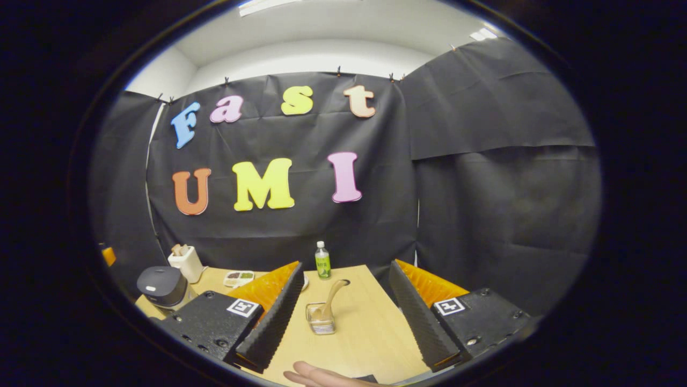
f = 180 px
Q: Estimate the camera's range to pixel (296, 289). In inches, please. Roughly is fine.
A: ~4 in
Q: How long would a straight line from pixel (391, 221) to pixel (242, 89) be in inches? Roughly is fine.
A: ~52 in
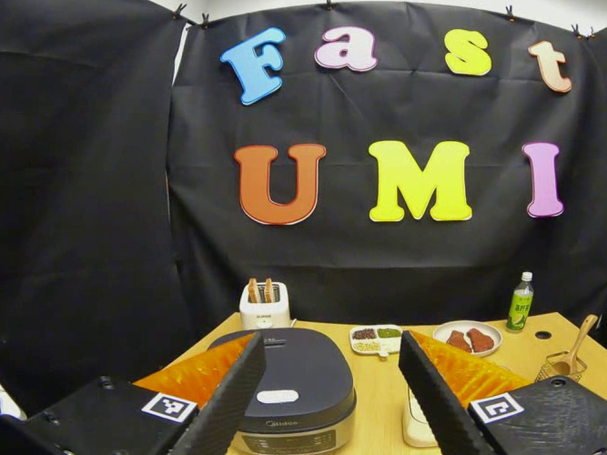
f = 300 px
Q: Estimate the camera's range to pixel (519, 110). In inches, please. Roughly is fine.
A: ~28 in
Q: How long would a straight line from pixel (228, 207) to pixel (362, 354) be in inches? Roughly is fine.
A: ~26 in
